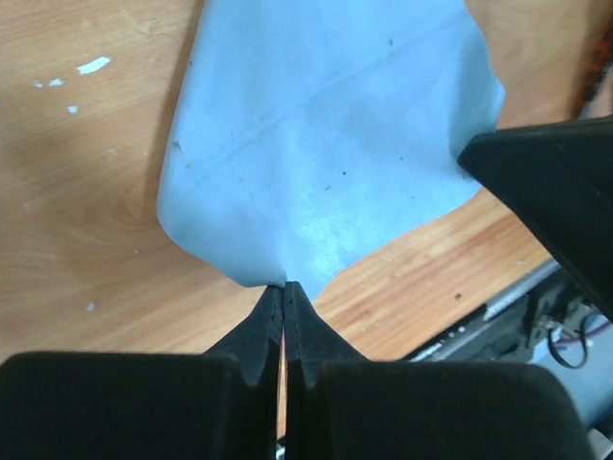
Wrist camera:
### Which of the surface at (521, 284) and the surface at (570, 190) is at the greater distance from the camera?
the surface at (521, 284)

### Please estimate how far the surface at (261, 228) lies from the surface at (43, 84). [inches]
approx. 3.2 inches

### What is the distance between the camera and the surface at (261, 228), in inches?
approx. 6.0 inches

### How far is the surface at (283, 320) from me, looking through this camera, in inches?
approx. 4.1 inches

